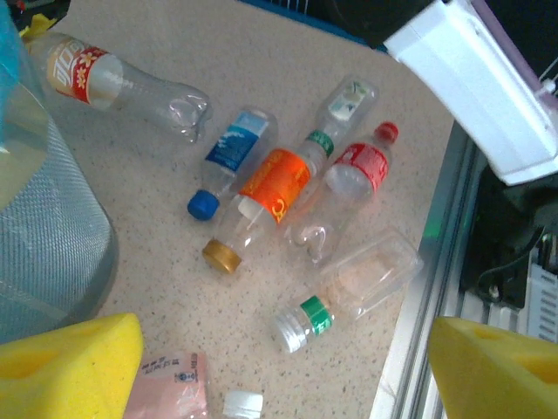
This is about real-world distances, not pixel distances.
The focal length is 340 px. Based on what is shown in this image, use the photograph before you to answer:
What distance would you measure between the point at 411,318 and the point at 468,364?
0.324m

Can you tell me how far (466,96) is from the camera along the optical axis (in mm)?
274

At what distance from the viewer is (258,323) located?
352 mm

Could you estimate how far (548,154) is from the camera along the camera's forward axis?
11.41 inches

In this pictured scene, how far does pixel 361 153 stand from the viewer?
0.404 metres

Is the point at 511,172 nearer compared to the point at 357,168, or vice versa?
the point at 511,172

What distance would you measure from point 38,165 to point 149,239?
225mm

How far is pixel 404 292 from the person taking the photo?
1.250 ft

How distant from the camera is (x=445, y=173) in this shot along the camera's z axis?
480 mm

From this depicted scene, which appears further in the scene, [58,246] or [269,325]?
[269,325]

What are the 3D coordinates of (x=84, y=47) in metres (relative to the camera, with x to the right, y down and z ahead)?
(-0.201, -0.167, 0.347)

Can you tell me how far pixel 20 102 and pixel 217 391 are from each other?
28.0 centimetres

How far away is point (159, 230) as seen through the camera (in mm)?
395

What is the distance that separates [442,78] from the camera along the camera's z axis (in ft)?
0.878

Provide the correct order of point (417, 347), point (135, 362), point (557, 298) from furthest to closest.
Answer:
point (557, 298) > point (417, 347) > point (135, 362)

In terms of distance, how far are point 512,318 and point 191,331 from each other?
0.352m

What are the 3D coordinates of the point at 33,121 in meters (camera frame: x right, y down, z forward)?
(-0.126, -0.045, 0.173)

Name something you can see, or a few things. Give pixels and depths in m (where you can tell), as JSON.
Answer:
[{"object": "pink-labelled bottle", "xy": [170, 384], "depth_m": 0.262}, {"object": "orange-labelled bottle", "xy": [277, 182], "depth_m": 0.372}, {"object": "blue-labelled bottle", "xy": [234, 144], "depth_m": 0.395}, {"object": "clear white-capped bottle", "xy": [353, 284]}, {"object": "small green-banded bottle", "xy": [342, 106], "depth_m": 0.438}, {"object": "red-labelled bottle", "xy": [356, 170], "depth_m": 0.389}]
